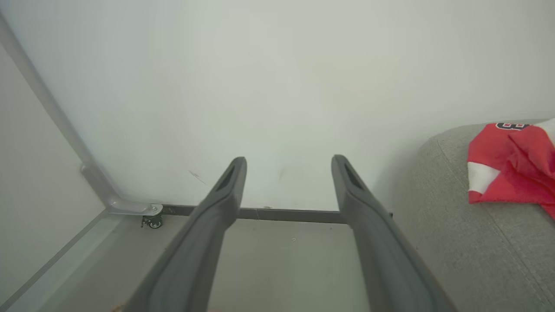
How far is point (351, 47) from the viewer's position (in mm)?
362

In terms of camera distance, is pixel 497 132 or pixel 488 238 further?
pixel 497 132

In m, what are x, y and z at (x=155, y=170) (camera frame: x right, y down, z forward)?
(-0.366, 0.049, 0.641)

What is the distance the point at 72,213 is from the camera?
0.60m

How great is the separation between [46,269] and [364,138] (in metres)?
0.87

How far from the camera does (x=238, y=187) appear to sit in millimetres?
93

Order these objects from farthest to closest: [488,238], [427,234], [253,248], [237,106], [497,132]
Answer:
[253,248] > [237,106] > [427,234] > [497,132] > [488,238]

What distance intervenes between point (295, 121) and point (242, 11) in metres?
0.22

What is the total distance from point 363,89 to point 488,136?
202 mm

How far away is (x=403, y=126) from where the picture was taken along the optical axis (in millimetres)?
423

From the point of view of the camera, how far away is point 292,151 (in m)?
0.51

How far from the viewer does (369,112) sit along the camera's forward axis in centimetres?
42.0

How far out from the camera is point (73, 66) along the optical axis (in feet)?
1.60

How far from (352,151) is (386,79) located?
163 mm

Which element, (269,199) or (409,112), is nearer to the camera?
(409,112)

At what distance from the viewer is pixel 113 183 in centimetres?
70.9

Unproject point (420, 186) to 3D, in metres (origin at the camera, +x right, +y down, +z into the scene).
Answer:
(0.222, 0.049, 0.332)

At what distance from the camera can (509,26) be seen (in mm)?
298

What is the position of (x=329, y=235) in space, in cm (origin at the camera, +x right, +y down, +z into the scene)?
(14.7, 22.7, 60.6)

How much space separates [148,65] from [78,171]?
0.43 meters

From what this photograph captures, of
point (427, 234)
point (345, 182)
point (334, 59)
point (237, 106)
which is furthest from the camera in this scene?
point (237, 106)

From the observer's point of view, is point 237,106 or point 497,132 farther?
point 237,106

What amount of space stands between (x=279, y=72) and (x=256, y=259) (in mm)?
469
